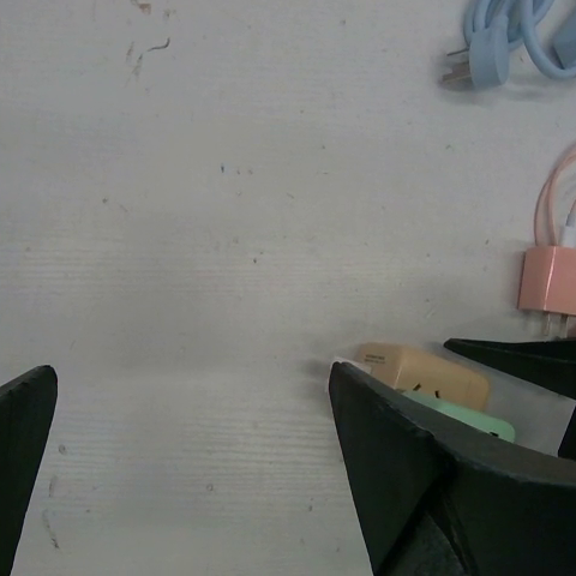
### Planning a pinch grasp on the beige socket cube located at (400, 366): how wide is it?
I'd put it at 0.021 m.

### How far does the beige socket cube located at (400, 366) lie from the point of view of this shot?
About 0.249 m.

